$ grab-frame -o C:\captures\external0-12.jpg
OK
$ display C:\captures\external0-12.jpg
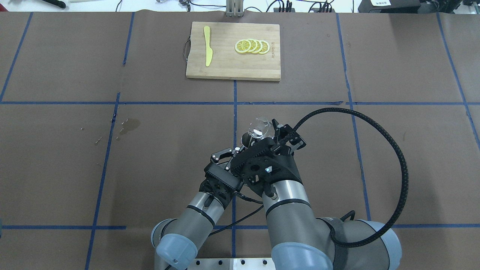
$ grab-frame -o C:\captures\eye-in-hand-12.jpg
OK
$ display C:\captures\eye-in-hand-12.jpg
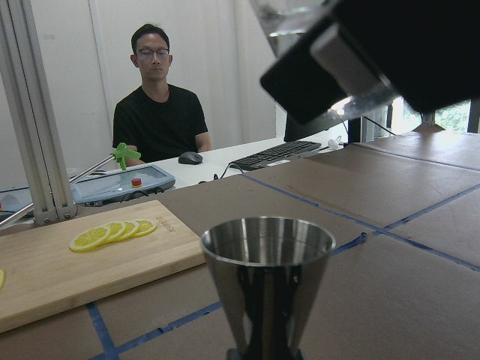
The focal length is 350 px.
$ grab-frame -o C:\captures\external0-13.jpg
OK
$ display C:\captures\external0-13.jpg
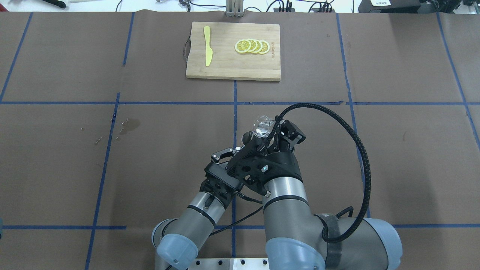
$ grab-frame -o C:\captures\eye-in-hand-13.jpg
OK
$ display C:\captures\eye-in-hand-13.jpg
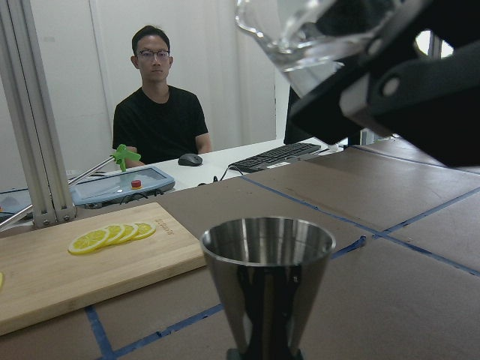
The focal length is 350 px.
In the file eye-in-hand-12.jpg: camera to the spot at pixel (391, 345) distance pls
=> 313 millimeters
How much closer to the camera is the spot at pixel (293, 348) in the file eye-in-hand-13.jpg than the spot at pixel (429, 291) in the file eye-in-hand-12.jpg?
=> 256 millimeters
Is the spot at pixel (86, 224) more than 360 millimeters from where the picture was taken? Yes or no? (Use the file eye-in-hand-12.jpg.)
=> yes
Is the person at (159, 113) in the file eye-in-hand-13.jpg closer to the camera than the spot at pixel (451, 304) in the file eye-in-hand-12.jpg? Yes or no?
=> no
